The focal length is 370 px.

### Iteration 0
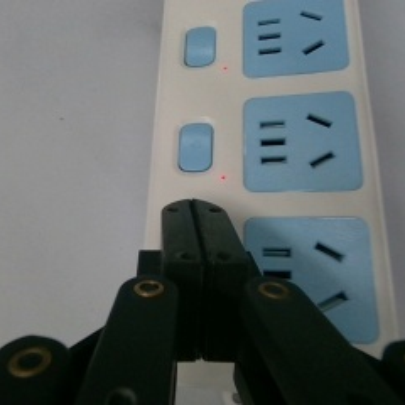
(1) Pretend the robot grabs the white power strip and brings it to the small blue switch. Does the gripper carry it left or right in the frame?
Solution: left
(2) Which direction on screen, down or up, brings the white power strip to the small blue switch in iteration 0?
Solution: up
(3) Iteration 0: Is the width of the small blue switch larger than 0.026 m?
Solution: no

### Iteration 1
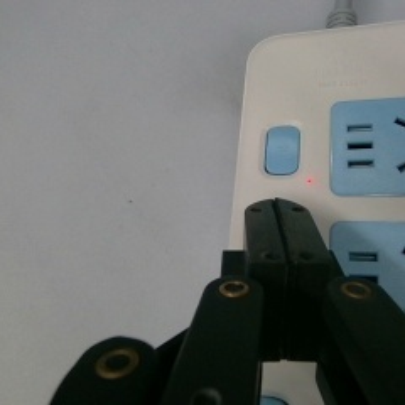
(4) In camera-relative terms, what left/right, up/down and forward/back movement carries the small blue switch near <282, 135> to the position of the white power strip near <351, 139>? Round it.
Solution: right: 0.02 m / down: 0.00 m / back: 0.01 m
